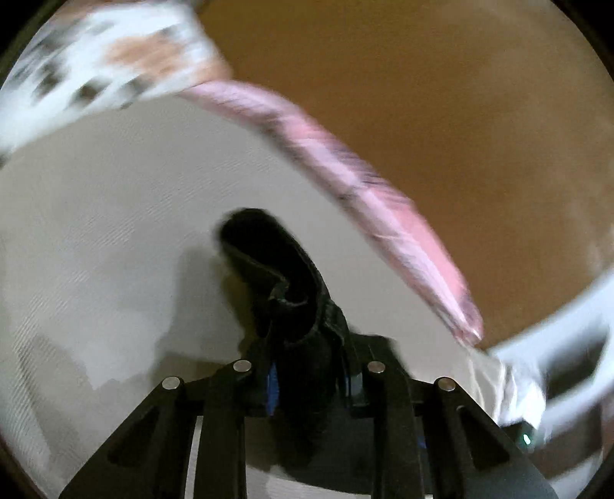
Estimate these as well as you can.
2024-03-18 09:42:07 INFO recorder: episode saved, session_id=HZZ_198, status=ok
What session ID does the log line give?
The session ID in the log line is HZZ_198.
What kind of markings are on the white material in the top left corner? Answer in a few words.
Dark and tan blotches
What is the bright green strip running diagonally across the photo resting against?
The strip running diagonally across the photo is pink, not bright green.
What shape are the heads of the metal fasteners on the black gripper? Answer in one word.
Round
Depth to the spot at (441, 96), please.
Around 0.426 m.
